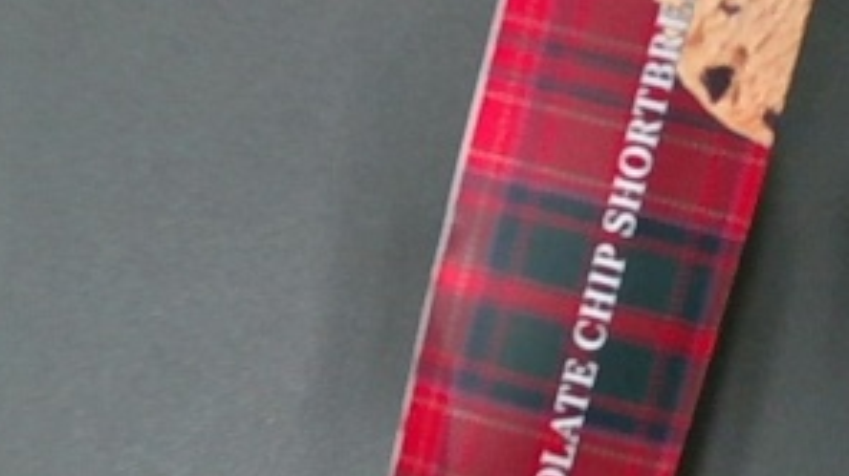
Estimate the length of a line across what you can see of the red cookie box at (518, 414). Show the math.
Physical size: about 3.9 cm
Edges: (408, 387), (681, 456)
Size in pixels = sqrt((681 - 408)^2 + (456 - 387)^2) = 282 px
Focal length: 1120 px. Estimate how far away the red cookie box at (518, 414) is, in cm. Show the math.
Distance = focal length * physical size / size in pixels = 1120 * 3.9 / 282 = 15.5 cm
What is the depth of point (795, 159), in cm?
23.0
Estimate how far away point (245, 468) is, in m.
0.24
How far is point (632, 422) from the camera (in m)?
0.15
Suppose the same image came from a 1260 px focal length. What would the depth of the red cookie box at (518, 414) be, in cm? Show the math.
Distance = focal length * physical size / size in pixels = 1260 * 3.9 / 282 = 17.4 cm
